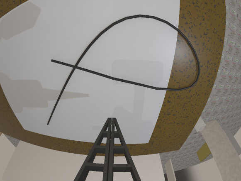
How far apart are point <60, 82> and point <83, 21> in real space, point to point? 10.8 cm
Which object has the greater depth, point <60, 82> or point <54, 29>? Point <60, 82>
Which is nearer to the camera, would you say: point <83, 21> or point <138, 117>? Point <83, 21>
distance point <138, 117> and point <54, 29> 21.7 cm
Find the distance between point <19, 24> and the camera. 10.7 cm
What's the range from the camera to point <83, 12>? 11.6 cm
